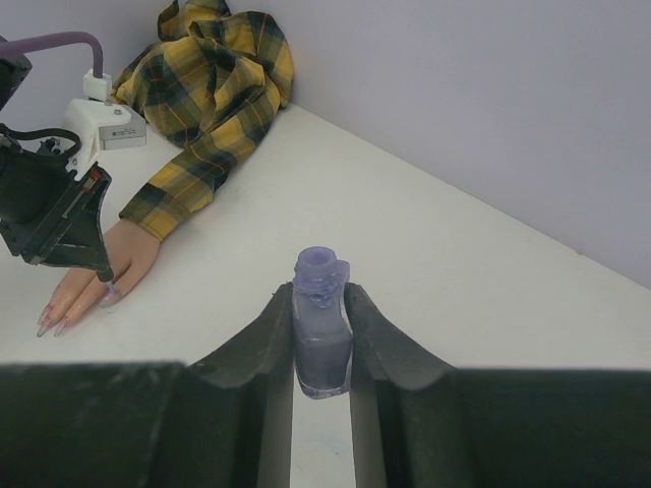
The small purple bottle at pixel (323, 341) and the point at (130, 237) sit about 46 centimeters from each other.
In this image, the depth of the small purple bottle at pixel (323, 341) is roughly 11 centimeters.
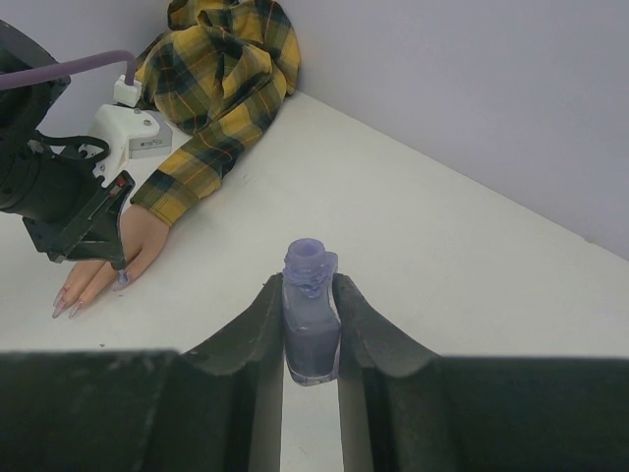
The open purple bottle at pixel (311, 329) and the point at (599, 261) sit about 51 centimeters from each other.
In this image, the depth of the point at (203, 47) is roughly 62 centimeters.
